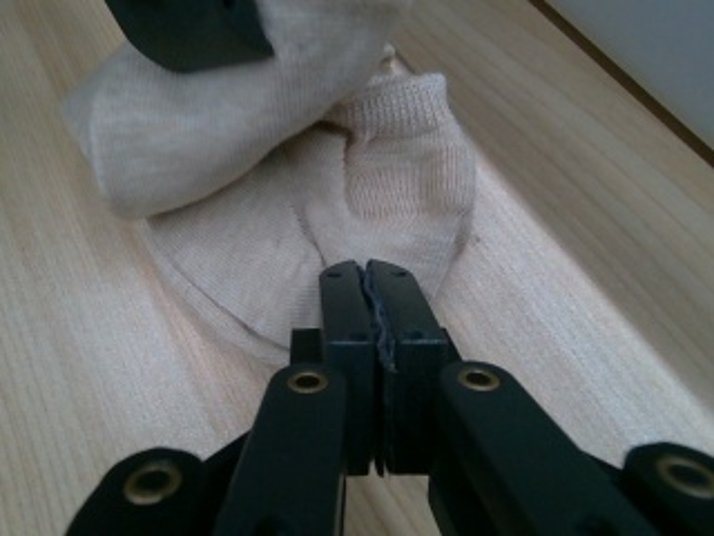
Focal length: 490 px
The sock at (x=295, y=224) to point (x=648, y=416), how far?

9 centimeters

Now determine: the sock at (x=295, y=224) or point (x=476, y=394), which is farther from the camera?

the sock at (x=295, y=224)

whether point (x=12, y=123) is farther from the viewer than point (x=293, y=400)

yes

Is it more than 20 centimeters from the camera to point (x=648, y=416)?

no

